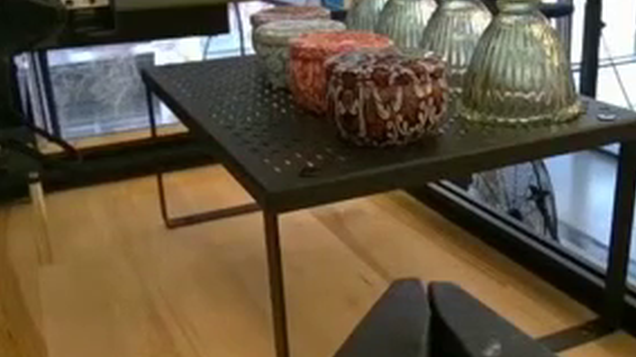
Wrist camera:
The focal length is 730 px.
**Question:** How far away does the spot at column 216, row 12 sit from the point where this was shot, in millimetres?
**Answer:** The depth is 1111 millimetres.

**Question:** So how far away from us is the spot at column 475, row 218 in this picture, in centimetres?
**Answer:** Close to 58.0 centimetres.

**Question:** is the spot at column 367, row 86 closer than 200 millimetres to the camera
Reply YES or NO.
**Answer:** NO

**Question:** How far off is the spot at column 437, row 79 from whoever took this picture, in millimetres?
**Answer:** Roughly 359 millimetres from the viewpoint.

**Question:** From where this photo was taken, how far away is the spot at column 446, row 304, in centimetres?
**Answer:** Its depth is about 9.5 centimetres.

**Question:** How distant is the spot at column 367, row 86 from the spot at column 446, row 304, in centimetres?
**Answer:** Roughly 25.9 centimetres in a straight line.

